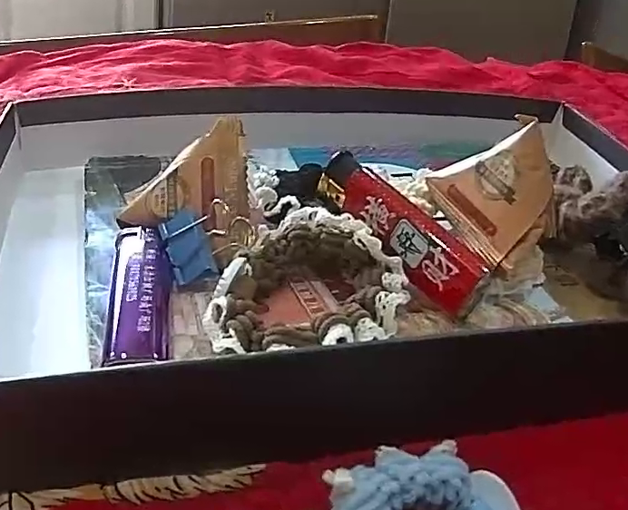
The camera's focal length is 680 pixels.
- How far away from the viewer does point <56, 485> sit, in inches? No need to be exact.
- The camera sees point <56, 485> at a depth of 7 inches.
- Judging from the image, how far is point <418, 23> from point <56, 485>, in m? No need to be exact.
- The real-world distance between point <418, 23> and point <56, 485> is approximately 1.38 meters.
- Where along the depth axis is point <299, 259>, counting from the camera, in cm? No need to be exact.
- Point <299, 259> appears at a camera distance of 25 centimeters.
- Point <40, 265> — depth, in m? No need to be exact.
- The camera is separated from point <40, 265> by 0.26 meters.
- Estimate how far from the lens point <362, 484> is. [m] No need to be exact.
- The distance from the camera to point <362, 484> is 0.15 meters.
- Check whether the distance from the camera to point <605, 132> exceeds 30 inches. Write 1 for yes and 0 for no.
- 0
